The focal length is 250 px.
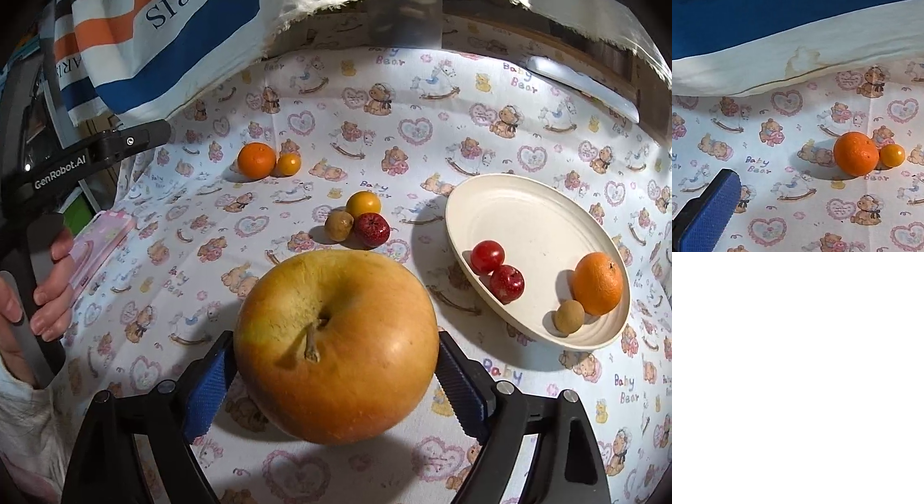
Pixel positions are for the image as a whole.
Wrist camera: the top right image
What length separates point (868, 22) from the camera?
0.545 feet

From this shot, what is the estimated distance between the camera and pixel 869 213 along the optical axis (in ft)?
0.75

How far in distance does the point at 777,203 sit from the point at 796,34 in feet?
0.54

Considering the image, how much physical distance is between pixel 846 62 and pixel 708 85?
0.11 meters

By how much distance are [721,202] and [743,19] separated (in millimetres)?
143

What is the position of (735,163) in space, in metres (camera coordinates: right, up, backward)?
(-0.080, -0.047, -0.304)

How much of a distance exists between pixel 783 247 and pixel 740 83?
147 mm

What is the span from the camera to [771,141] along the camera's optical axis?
0.30 metres

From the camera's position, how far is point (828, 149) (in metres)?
0.30

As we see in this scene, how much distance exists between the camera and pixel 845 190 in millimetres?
255

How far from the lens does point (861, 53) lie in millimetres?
177

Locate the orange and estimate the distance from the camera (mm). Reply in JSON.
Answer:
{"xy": [856, 154], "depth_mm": 248}

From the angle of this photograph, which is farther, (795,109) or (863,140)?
(795,109)

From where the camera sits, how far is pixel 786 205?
0.25 m

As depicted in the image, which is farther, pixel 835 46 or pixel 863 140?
pixel 863 140

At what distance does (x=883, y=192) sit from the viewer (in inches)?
9.72

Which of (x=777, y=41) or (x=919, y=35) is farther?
(x=777, y=41)

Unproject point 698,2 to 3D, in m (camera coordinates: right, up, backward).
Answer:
(-0.087, 0.098, -0.179)
